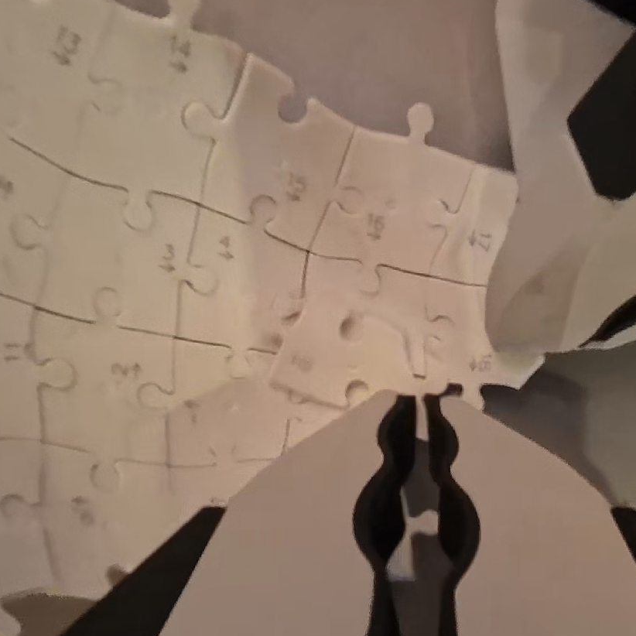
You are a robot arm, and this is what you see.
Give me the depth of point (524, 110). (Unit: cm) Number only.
10.9

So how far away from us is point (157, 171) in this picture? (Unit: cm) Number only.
13.2

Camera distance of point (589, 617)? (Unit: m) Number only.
0.066

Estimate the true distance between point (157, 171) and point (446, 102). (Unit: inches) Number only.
2.6

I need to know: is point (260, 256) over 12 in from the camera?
No.

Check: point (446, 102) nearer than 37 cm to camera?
Yes.

